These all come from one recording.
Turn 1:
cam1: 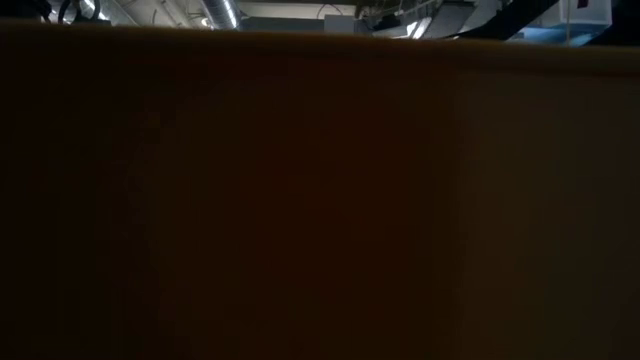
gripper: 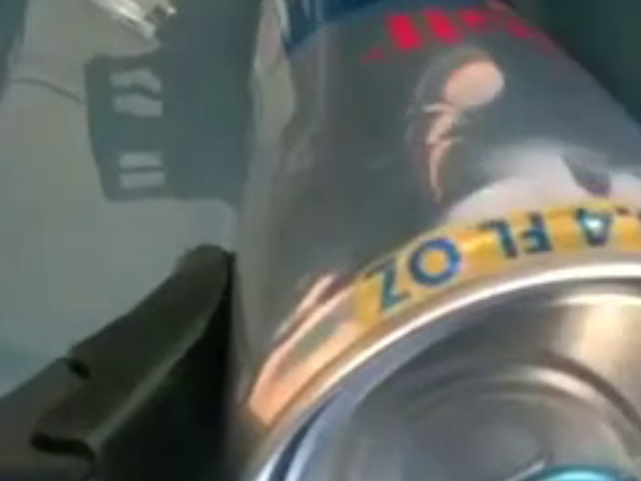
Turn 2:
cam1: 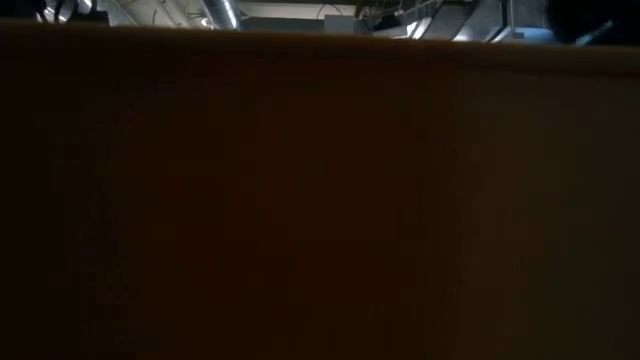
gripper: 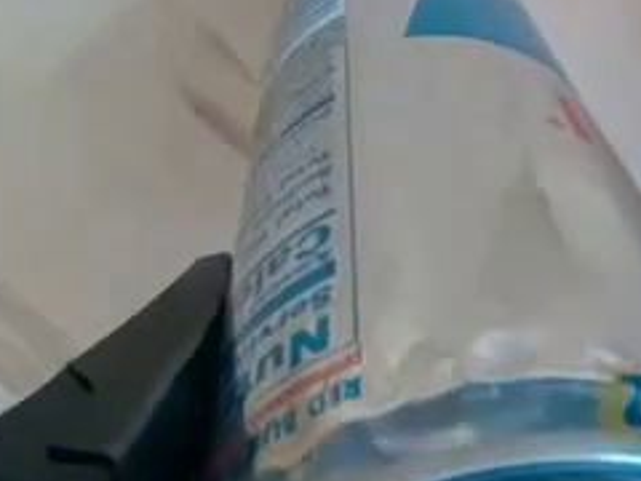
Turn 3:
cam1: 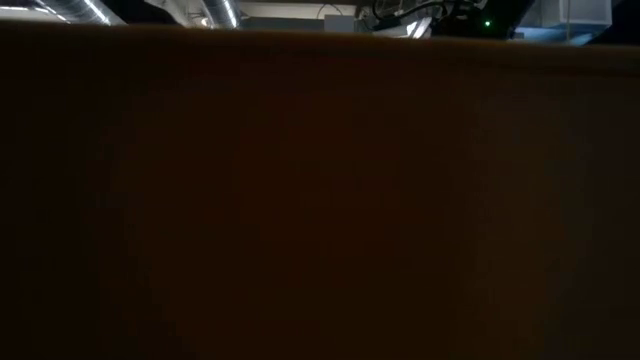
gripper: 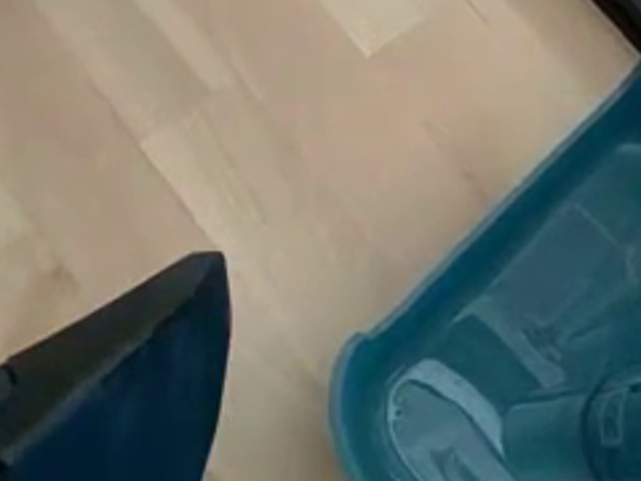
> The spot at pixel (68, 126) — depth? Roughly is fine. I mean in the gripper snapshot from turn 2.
Close to 23 centimetres.
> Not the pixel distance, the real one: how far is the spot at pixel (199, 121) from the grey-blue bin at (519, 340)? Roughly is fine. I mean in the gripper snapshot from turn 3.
Close to 15 centimetres.
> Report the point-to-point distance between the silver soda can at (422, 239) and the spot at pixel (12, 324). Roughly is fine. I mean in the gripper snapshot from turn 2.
Around 21 centimetres, point to point.
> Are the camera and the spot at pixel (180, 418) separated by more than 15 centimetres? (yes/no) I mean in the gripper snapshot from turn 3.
no
